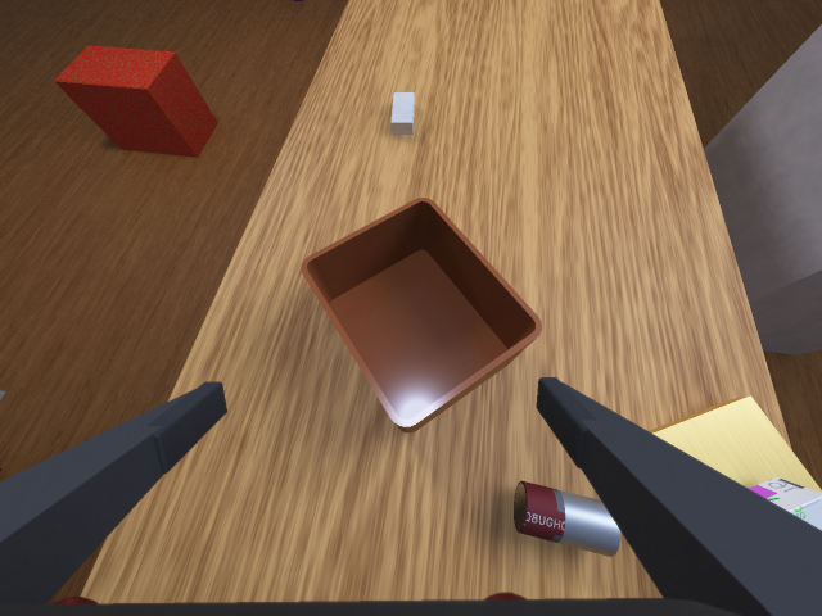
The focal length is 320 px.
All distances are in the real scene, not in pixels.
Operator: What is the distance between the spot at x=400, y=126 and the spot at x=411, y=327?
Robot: 26.9 cm
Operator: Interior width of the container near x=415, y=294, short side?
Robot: 11.5 cm
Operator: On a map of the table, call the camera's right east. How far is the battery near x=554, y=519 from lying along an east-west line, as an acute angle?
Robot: 13 deg
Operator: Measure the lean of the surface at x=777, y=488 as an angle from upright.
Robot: 21 deg
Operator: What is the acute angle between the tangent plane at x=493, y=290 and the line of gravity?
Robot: 0 deg
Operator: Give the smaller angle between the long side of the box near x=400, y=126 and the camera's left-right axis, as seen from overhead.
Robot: 88 deg
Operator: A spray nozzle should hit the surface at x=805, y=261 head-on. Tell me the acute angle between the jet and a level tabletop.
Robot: 0 deg
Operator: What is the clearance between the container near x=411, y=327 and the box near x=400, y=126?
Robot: 17.6 cm
